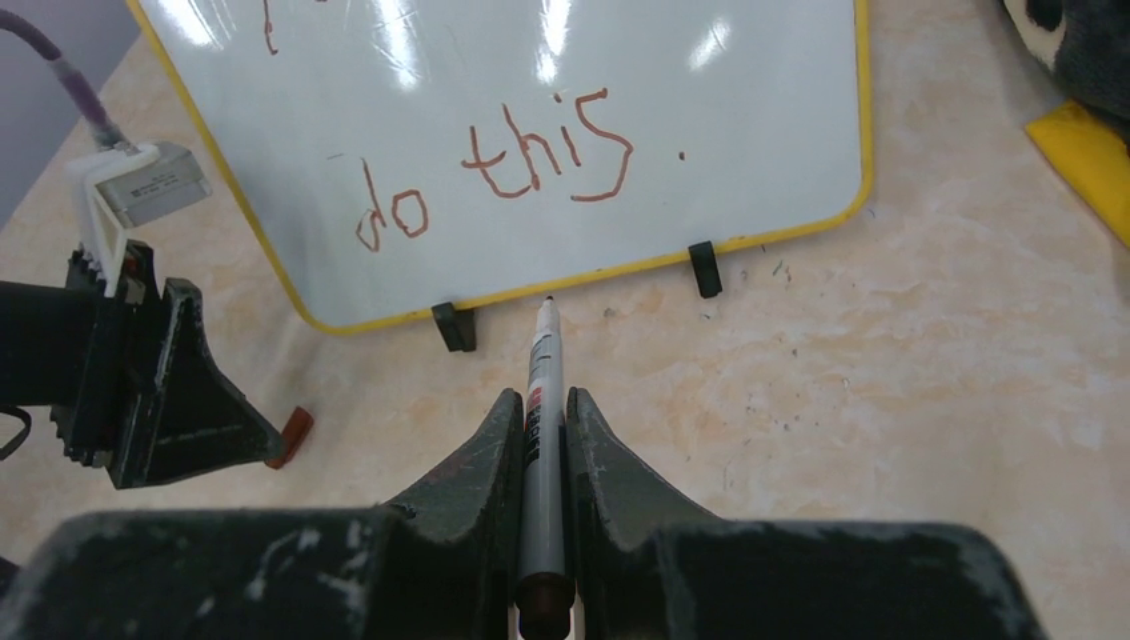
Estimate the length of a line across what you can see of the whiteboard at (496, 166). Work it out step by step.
True size ≈ 35.7 cm
Edges: (220, 166), (869, 166)
Size in pixels = 869 − 220 = 649 px
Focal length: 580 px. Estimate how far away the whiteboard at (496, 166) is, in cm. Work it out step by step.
Depth = focal length × true size ÷ size in pixels = 580 × 35.7 ÷ 649 = 31.9 cm
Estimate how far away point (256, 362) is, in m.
0.42
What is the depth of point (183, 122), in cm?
57.1
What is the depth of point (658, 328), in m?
0.35
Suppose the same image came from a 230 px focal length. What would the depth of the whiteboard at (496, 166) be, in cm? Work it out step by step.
Depth = focal length × true size ÷ size in pixels = 230 × 35.7 ÷ 649 = 12.7 cm
